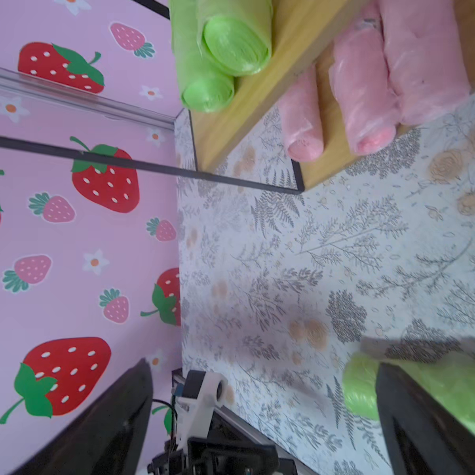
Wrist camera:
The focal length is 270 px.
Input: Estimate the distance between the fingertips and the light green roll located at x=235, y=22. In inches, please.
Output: roughly 7.2 in
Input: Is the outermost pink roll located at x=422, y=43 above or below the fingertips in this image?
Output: In the image, the outermost pink roll located at x=422, y=43 is above the fingertips.
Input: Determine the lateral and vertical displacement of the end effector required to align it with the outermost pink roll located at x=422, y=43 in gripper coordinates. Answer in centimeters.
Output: Move the gripper 13.4 cm to the right and 12.1 cm up.
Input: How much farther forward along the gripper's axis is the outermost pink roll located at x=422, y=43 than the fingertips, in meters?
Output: Roughly 0.204 m ahead of the tips.
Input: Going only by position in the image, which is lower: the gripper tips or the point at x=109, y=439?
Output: In the image, the point at x=109, y=439 appears lower than the gripper tips.
